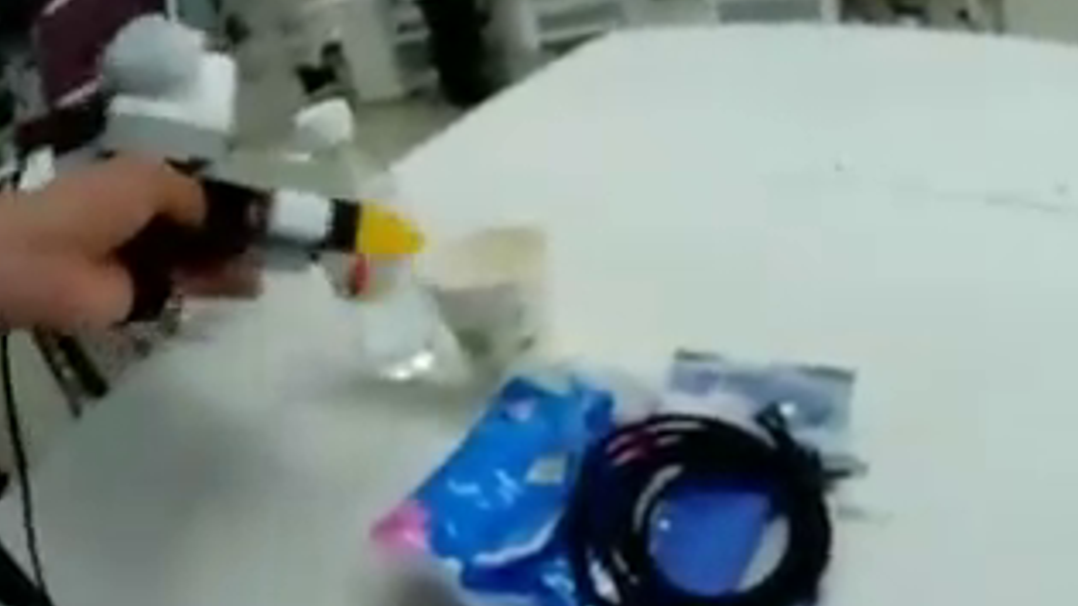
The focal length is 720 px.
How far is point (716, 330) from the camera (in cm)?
43.3
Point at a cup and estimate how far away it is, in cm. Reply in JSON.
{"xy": [491, 292], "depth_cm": 37.0}
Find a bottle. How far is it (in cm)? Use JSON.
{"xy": [391, 309], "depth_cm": 43.3}
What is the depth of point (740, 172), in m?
0.607
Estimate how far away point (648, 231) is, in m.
0.551
